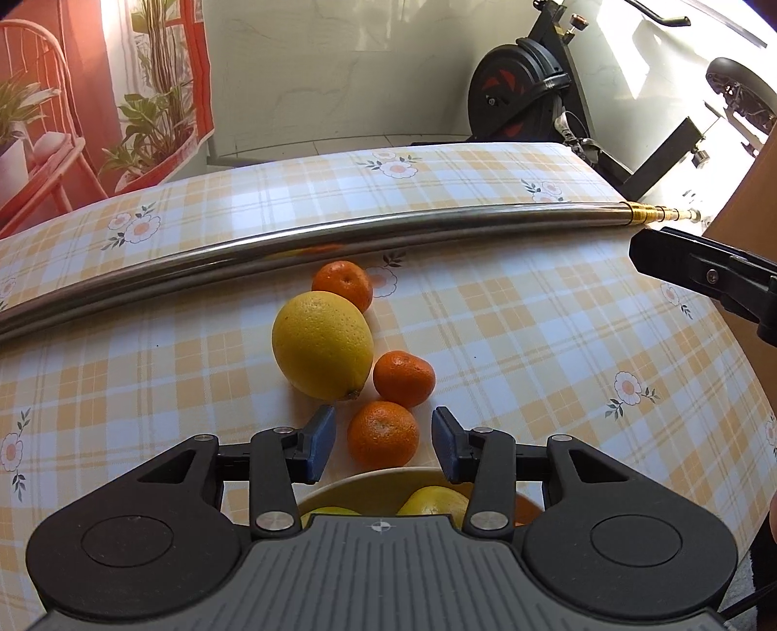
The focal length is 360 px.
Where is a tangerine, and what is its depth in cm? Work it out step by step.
Location: (344, 279)
Endpoints: (318, 270), (372, 294)
Apparent span = √((372 − 318)² + (294 − 270)²) = 59 px
Physical span ≈ 3.8 cm
Depth = focal length × physical span / apparent span = 360 × 3.8 / 59 = 23.2 cm
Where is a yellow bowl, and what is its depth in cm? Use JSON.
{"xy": [376, 493], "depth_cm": 16.7}
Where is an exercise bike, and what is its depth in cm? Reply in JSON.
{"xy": [524, 95], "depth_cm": 87.6}
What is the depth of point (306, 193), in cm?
32.3
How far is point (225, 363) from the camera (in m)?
0.218
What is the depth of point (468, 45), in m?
1.066
